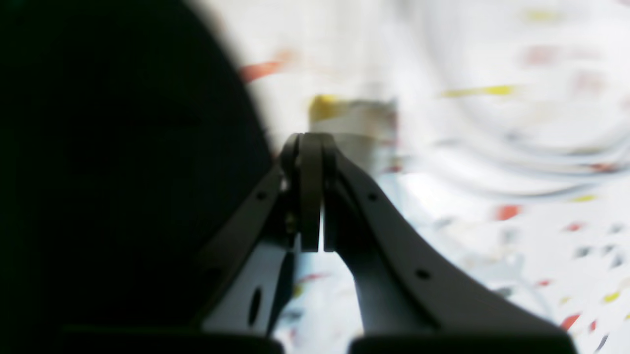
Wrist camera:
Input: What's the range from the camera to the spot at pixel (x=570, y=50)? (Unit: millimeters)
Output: roughly 99 mm
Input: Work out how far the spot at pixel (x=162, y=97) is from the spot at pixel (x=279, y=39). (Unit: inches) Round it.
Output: roughly 2 in
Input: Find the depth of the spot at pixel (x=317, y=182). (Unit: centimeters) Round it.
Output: roughly 9 cm
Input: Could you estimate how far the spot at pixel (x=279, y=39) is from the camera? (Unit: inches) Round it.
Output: roughly 4 in
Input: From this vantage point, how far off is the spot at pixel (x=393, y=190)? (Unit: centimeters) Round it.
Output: roughly 12 cm
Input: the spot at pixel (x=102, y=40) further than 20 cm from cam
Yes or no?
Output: no
